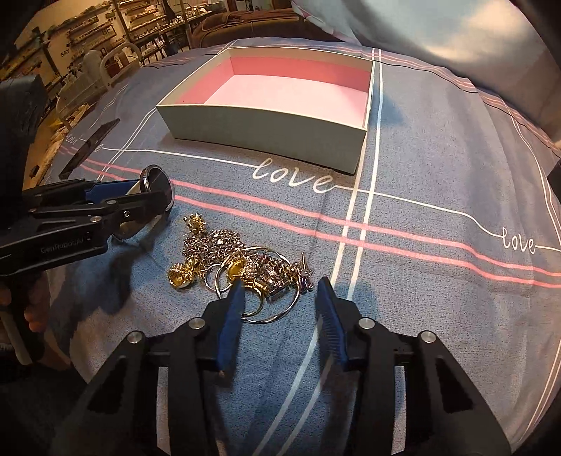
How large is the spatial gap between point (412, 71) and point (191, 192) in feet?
1.252

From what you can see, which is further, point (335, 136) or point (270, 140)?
point (270, 140)

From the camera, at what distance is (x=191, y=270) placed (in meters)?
0.136

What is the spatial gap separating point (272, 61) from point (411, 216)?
0.254 metres

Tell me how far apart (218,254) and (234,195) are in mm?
51

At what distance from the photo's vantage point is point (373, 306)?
0.403 feet

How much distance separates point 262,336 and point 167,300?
72mm

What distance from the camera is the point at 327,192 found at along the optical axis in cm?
16.7

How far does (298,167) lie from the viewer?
17.8 centimetres

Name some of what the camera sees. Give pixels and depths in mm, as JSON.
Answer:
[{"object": "box", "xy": [263, 126], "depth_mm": 159}]

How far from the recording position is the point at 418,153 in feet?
0.570

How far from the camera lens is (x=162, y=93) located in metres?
0.296

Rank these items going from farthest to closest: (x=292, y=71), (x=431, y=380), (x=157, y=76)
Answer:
(x=157, y=76), (x=292, y=71), (x=431, y=380)

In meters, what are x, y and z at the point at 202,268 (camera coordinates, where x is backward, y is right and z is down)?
(-0.140, -0.053, 0.029)

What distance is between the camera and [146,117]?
0.264 meters

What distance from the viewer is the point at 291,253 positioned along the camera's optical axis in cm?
14.7

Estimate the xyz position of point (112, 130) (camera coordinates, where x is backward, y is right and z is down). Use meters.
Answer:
(-0.284, -0.314, -0.181)

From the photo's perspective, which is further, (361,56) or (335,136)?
(361,56)
